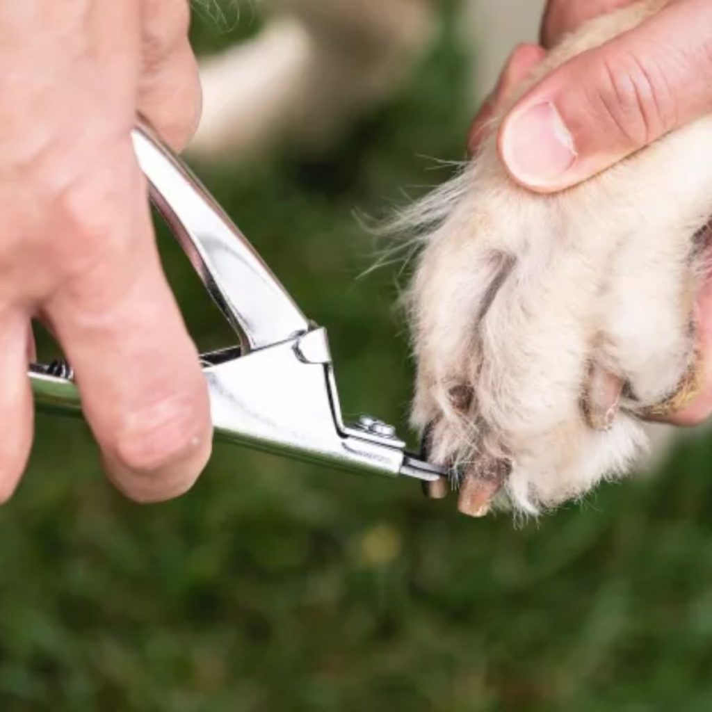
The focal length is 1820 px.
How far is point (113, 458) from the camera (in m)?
0.291
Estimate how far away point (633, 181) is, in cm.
32.3
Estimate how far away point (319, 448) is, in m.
0.307
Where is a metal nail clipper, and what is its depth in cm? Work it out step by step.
Pixel: (265, 354)
Edges: (135, 129), (422, 480)
Size in pixels = √((422 - 135)² + (480 - 129)²) = 453 px
Real size ≈ 7.6 cm
Depth = focal length × real size / size in pixels = 1820 × 7.6 / 453 = 30.5 cm
